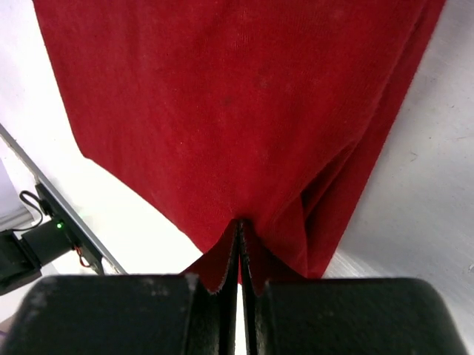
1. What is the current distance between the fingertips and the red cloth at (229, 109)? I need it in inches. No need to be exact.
2 inches.
